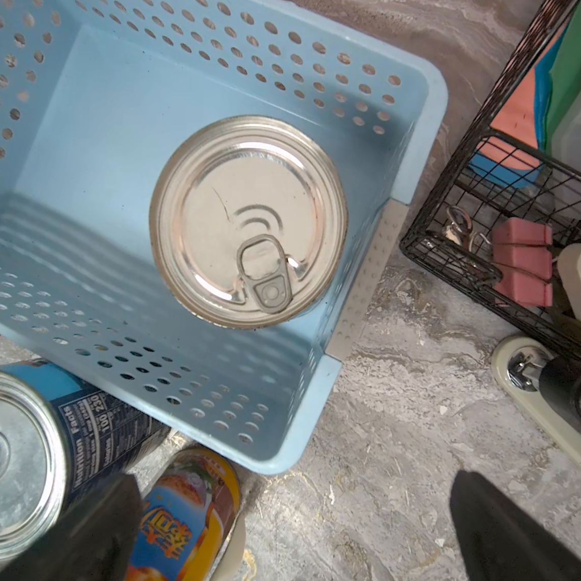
need to line up on the colourful-label can at <193, 497>, how much each way
Report lengths in mm. Number only. Use signs: + is right and down.

[-66, +107]

need to line up on the silver-topped can at <248, 203>, how much each way
Report lengths in mm. Number only. Use signs: + is right and down.

[-24, -54]

What forward distance along the tool axis separates the fingertips from the colourful-label can at <193, 497> (mm)? Number only.

72

what depth is the silver-topped can at <248, 203> at
Report lengths in mm. Number only.

152

